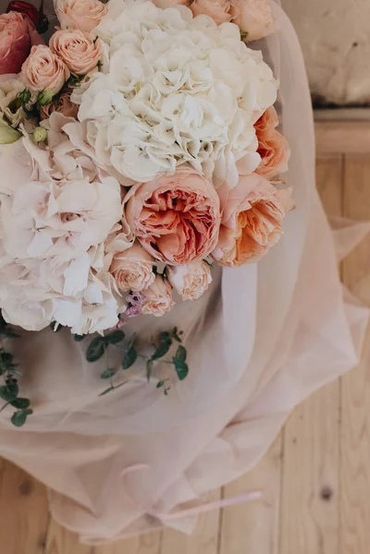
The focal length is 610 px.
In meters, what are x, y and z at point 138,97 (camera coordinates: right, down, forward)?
(-0.04, -0.15, 0.50)

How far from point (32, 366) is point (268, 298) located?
0.37 metres

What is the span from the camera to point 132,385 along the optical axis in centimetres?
91

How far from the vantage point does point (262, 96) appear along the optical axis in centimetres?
54

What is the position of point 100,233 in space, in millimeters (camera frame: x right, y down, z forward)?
(-70, -36, 500)

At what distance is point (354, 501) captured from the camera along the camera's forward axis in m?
1.11

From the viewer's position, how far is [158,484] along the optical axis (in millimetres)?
1090

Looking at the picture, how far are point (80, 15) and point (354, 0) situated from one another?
0.64 metres

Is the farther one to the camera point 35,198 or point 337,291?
point 337,291

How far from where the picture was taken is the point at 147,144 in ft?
1.62

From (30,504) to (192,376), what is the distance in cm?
43

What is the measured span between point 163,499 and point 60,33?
84cm

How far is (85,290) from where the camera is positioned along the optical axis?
53cm

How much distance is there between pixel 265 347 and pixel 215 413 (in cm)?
14

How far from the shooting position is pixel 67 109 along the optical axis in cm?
54

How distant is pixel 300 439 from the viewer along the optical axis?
1163 mm

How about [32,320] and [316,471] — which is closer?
[32,320]

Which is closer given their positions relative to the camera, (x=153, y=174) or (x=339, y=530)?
(x=153, y=174)

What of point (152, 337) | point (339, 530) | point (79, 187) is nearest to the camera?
point (79, 187)

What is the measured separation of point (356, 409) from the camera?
3.86ft

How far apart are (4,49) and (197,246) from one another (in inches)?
9.7

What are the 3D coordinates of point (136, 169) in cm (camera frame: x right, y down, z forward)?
(-4, -9, 50)

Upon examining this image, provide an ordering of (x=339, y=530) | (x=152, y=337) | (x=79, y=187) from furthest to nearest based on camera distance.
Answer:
1. (x=339, y=530)
2. (x=152, y=337)
3. (x=79, y=187)
